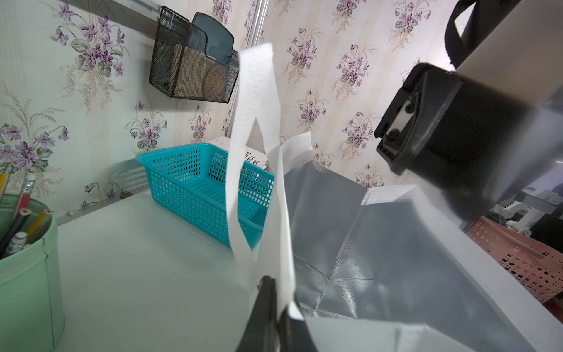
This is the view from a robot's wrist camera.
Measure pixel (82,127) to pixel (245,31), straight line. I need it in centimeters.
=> It's about 63.8 centimeters.
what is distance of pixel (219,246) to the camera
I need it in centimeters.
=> 43.7 centimeters.
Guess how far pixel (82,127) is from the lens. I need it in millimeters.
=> It's about 382 millimeters away.
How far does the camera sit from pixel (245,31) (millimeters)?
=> 773 millimeters from the camera.
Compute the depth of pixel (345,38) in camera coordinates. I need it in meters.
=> The camera is 0.754 meters from pixel (345,38).
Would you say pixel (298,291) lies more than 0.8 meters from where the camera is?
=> no
